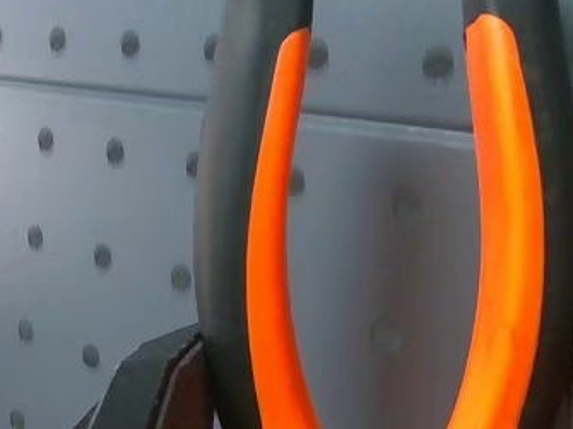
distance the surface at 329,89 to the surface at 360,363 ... 2 inches
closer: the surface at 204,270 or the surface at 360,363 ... the surface at 204,270
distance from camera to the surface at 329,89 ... 5 inches
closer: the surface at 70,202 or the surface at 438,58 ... the surface at 438,58
